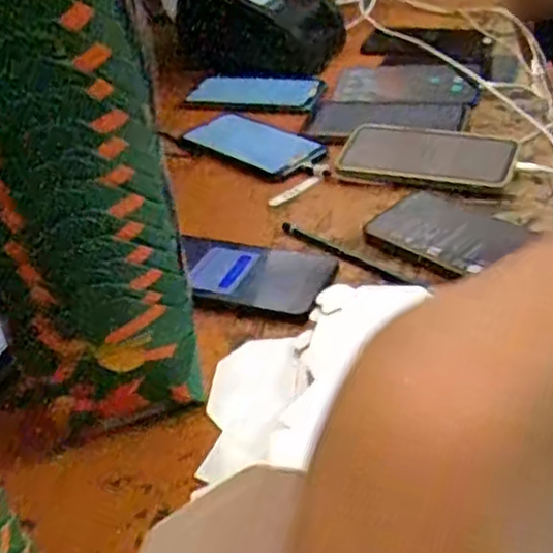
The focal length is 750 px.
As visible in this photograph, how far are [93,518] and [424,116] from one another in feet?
1.789

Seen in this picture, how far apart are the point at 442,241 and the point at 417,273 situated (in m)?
0.036

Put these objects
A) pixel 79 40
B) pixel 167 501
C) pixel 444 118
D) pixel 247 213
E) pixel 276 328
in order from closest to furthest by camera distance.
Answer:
pixel 79 40
pixel 167 501
pixel 276 328
pixel 247 213
pixel 444 118

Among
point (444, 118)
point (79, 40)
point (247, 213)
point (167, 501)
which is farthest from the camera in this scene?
point (444, 118)

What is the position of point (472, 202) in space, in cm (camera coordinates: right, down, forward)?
(16.7, -6.3, 62.6)

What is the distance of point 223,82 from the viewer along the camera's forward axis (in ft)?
2.952

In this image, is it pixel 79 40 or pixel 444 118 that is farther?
pixel 444 118

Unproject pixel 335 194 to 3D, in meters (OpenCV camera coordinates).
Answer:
(0.055, -0.075, 0.690)

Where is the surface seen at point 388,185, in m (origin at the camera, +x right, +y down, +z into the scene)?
(0.101, -0.082, 0.671)

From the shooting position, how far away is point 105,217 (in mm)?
375

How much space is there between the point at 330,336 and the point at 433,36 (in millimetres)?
627

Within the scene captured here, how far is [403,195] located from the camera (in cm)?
65.4

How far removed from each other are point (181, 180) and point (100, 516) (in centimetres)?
35.9

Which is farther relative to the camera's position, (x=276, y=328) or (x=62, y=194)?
(x=276, y=328)

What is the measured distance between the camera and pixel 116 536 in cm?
42.6

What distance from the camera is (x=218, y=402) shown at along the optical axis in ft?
1.593

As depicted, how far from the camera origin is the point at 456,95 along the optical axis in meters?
0.790

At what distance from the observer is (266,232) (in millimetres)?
651

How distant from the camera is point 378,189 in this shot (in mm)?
676

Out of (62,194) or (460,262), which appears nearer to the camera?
(62,194)

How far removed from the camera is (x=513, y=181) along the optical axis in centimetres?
64.9

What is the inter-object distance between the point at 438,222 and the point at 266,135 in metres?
0.257

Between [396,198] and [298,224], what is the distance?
0.090 metres
